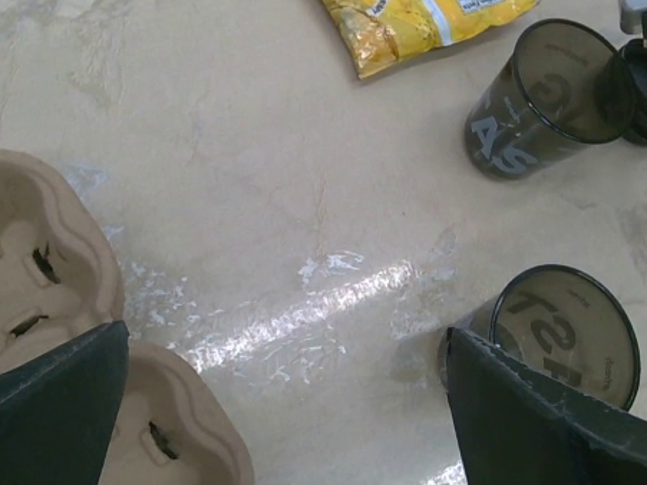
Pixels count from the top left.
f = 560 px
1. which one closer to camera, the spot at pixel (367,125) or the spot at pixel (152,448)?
The spot at pixel (152,448).
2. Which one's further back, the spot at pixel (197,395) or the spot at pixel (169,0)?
The spot at pixel (169,0).
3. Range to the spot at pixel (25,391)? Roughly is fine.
0.09 m or so.
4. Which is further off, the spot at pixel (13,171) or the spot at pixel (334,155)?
My answer is the spot at pixel (334,155).
